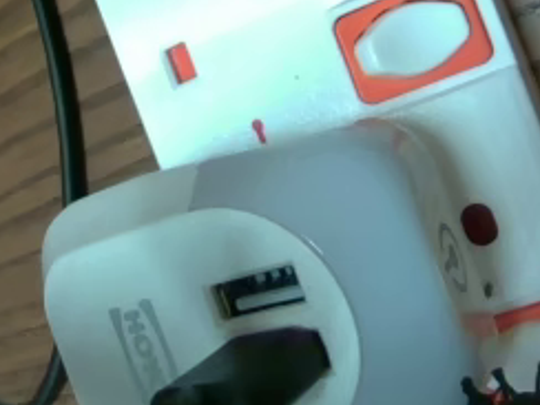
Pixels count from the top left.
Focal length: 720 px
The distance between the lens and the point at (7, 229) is 0.192 m.
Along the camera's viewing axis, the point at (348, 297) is 0.093 m out.
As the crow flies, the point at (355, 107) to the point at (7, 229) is 0.114 m.
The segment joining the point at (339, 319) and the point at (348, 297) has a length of 0.003 m.
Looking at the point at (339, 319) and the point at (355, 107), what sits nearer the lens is the point at (339, 319).
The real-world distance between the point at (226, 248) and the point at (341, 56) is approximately 0.041 m.
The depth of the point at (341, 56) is 0.120 m.
